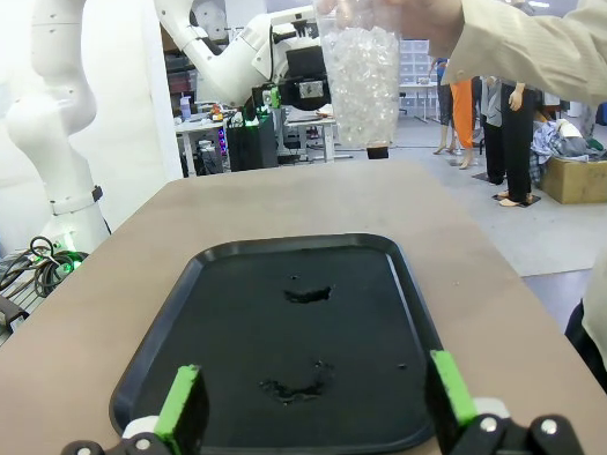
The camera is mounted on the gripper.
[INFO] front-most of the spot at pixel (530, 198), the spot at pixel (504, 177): The spot at pixel (530, 198)
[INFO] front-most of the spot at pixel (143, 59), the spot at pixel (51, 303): The spot at pixel (51, 303)
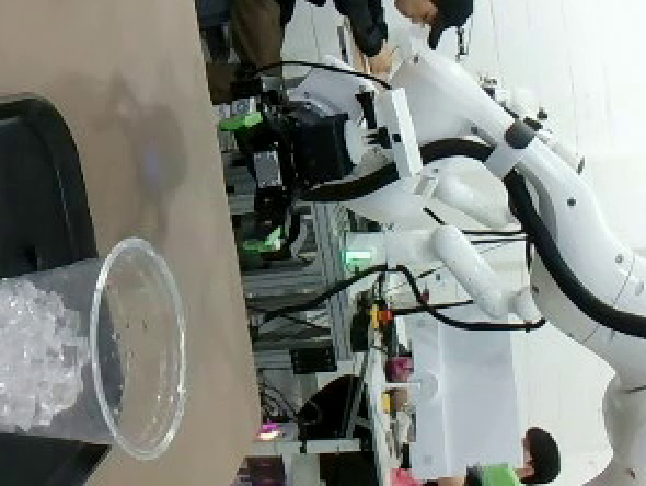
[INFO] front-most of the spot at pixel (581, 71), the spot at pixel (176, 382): The spot at pixel (176, 382)
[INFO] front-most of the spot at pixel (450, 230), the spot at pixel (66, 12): The spot at pixel (66, 12)
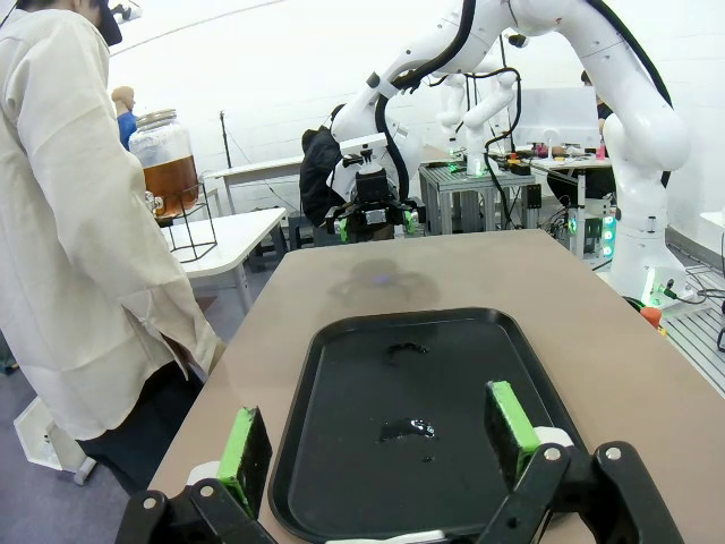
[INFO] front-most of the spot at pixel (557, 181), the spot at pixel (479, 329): The spot at pixel (479, 329)
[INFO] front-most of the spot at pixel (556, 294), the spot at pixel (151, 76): The spot at pixel (556, 294)
